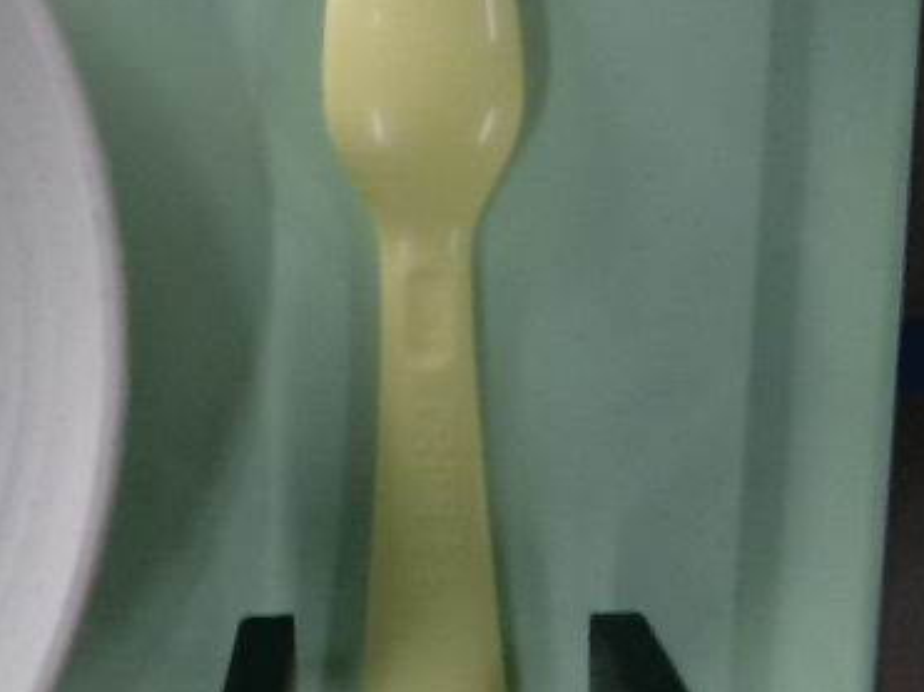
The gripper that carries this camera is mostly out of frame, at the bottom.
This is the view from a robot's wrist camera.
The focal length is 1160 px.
Input: The fork at (419, 41) is the target. How far do I shift sideways and vertically to align? Round it.
Output: Needs 0 cm to the left and 9 cm up to point at the fork at (419, 41).
